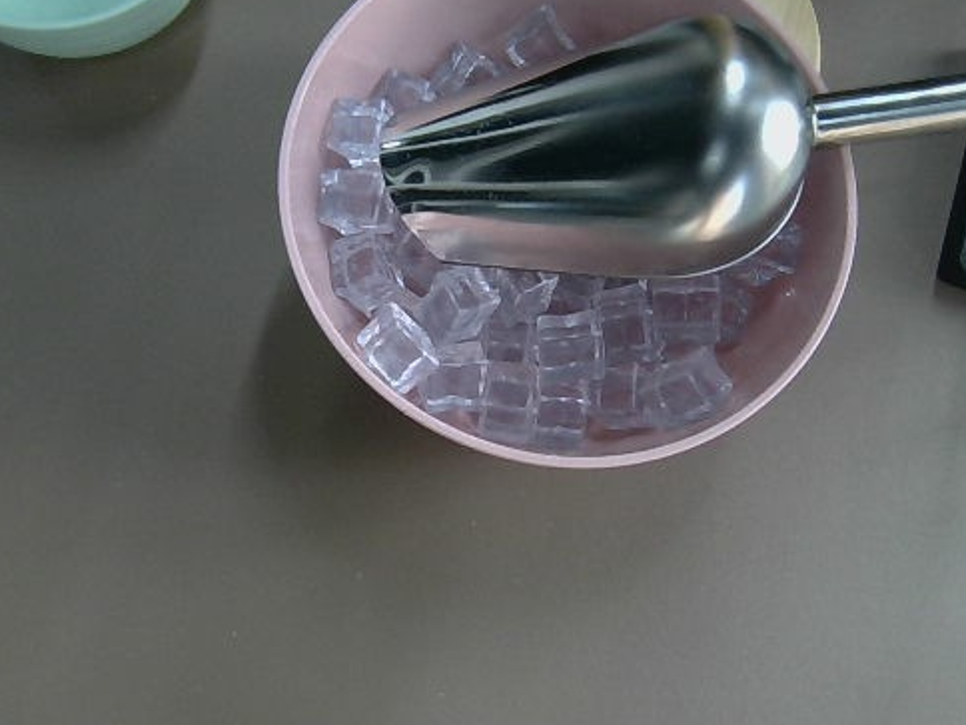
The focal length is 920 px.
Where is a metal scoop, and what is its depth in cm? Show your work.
Position in the image: (645, 158)
Edge pixels: (707, 18), (778, 228)
Span in the image = sqrt((778 - 707)**2 + (228 - 18)**2) = 222 px
Physical span ~ 7.4 cm
Depth = focal length * physical span / span in the image = 920 * 7.4 / 222 = 30.7 cm
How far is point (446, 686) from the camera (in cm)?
36.9
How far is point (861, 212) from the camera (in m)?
0.423
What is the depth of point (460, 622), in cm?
37.5
